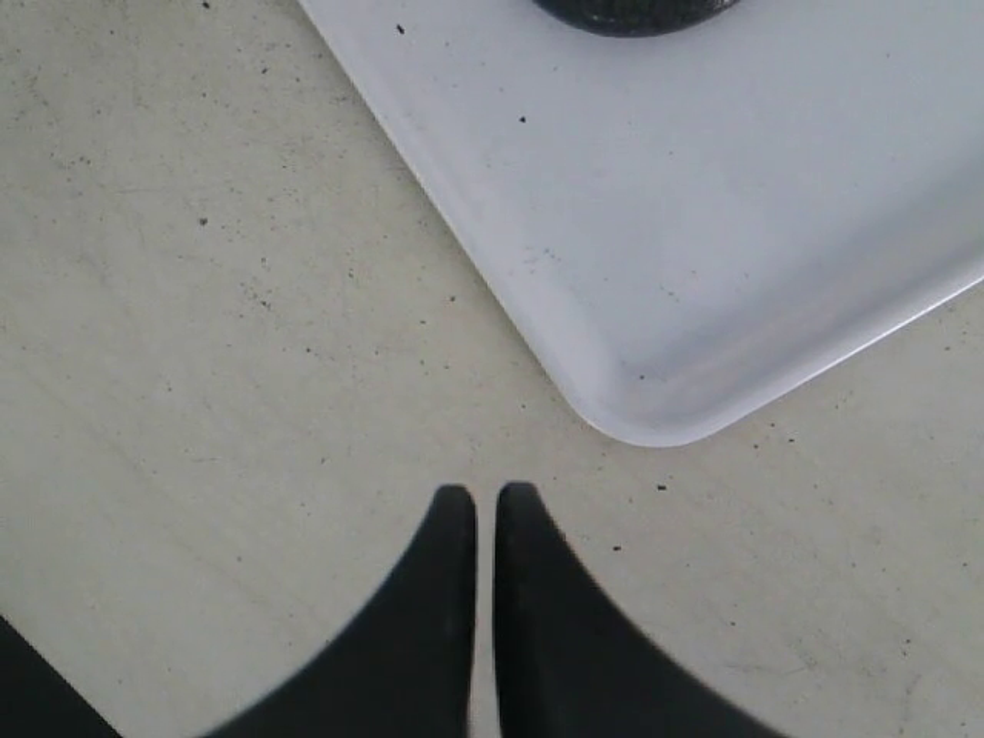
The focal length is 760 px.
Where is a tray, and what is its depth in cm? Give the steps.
Location: (701, 211)
Edge pixels: (642, 39), (642, 445)
Span in the image = 445 − 39 = 406 px
True span ≈ 12.1 cm
Distance from the camera = focal length × true span / span in the image = 760 × 12.1 / 406 = 22.7 cm
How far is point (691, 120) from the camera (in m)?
0.225
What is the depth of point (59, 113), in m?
0.263
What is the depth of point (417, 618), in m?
0.079
